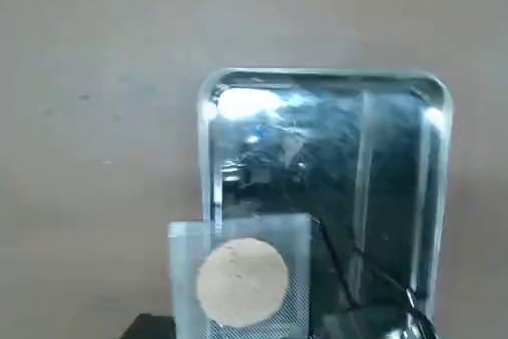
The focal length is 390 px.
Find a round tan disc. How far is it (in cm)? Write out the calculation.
Pixel: (242, 280)
Edge pixels: (197, 282), (288, 282)
Size in pixels = 288 - 197 = 91 px
Physical size ≈ 8.1 cm
Distance = focal length * physical size / size in pixels = 390 * 8.1 / 91 = 34.7 cm
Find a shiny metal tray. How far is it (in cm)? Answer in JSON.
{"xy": [345, 147], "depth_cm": 34.3}
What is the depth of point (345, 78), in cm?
32.3
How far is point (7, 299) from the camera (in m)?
0.362
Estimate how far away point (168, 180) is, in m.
0.346
